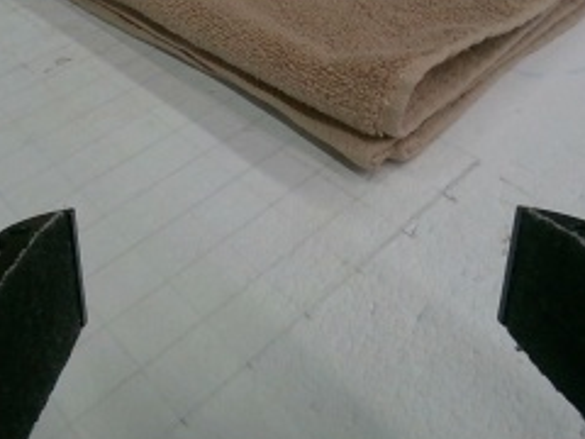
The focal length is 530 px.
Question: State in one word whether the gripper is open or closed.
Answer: Open

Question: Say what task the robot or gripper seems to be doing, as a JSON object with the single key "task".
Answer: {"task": "handling a towel"}

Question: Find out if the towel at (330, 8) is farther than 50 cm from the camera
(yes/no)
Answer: No.

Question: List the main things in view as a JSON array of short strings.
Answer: ["brown towel", "white surface with grid lines", "two black gripper fingers"]

